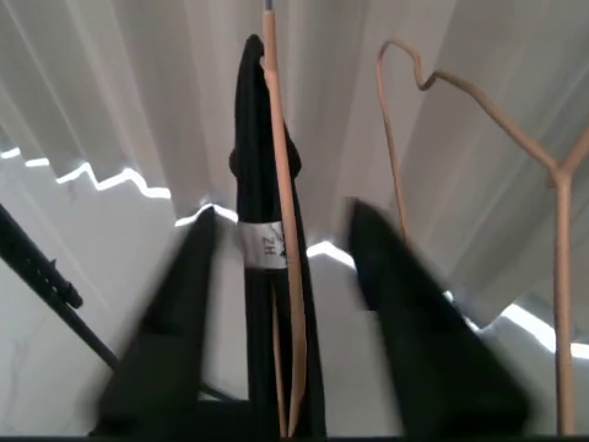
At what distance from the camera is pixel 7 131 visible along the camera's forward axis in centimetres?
133.5

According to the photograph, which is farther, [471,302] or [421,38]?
[471,302]

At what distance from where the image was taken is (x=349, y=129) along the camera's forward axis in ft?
2.83

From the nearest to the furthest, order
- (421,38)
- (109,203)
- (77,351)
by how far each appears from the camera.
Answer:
(421,38), (77,351), (109,203)

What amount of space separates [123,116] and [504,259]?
108.7 cm

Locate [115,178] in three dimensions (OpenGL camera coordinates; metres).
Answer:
(-0.651, 0.155, -1.389)

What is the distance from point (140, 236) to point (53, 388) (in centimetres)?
50.7

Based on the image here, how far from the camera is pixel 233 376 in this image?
105.5 centimetres

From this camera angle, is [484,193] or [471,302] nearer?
[484,193]

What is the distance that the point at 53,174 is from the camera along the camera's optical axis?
140.6 centimetres

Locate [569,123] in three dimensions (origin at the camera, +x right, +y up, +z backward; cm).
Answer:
(43.8, 15.6, -67.8)

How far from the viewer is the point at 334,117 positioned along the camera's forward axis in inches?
33.39

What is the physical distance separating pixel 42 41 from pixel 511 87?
1.07 metres

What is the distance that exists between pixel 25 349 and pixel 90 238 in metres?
0.39

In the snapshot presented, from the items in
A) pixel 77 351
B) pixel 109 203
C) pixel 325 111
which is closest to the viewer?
pixel 325 111

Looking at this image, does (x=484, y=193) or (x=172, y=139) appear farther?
(x=172, y=139)

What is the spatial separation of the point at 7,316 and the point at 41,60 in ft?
2.44

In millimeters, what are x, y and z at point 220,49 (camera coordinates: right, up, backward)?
(-155, 357, -814)

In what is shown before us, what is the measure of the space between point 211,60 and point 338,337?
787 millimetres

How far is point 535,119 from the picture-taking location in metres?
0.69

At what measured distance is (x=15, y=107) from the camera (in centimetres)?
119.0

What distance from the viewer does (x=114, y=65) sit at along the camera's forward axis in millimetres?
955

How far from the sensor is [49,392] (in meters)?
0.98
